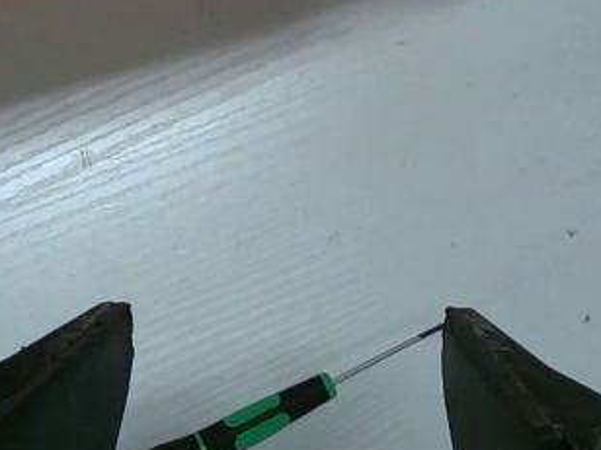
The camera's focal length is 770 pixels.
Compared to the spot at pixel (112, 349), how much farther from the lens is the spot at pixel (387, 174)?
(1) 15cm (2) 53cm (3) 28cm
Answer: (1)
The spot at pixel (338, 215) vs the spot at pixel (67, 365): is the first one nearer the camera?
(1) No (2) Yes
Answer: (1)
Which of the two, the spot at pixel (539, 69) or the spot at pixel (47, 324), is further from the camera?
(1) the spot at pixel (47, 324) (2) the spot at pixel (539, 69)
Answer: (2)
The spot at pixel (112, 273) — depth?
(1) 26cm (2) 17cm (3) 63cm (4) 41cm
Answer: (1)
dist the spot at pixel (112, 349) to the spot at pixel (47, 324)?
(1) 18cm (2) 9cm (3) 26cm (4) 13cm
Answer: (4)
